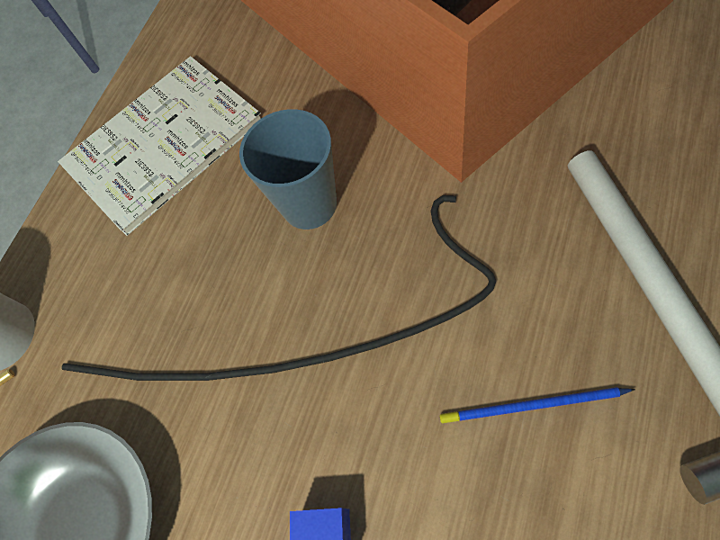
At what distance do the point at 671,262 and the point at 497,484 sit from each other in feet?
0.761

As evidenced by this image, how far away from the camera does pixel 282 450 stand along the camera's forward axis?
1.474 ft

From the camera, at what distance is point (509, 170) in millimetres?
524

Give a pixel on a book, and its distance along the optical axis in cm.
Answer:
[159, 144], 57.8 cm

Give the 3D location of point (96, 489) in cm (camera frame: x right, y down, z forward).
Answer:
(-21.0, 17.5, 45.3)

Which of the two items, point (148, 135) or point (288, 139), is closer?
point (288, 139)

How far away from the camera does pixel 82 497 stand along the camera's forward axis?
1.482ft

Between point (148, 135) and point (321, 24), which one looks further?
point (148, 135)

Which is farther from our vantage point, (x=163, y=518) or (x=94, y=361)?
(x=94, y=361)

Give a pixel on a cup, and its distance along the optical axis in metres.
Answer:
[289, 159], 0.514 metres

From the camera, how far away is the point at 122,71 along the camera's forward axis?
64.3 centimetres

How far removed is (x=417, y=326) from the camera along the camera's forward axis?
47.0 cm

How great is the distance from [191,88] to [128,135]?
82 millimetres

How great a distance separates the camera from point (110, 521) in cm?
44.1

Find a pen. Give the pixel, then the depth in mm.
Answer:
(534,404), 431 mm

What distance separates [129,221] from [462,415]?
35.6 centimetres

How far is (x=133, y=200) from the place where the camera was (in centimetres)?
55.4

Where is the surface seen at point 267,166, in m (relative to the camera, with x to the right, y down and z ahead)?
(-0.081, -0.091, 0.500)

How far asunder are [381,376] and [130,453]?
0.201m

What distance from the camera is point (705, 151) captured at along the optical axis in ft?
1.656
